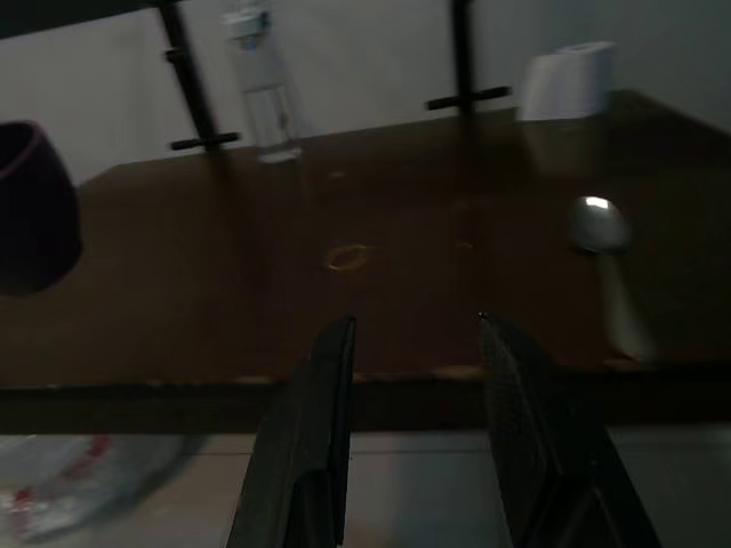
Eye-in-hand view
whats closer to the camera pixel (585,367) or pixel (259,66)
pixel (585,367)

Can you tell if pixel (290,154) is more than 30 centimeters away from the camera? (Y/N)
Y

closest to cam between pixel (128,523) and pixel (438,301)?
pixel (438,301)

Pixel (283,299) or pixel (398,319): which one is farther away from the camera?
pixel (283,299)

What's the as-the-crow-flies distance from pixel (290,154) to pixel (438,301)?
46 centimeters

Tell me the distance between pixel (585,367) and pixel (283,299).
20 centimeters

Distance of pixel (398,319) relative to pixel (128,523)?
108 centimeters

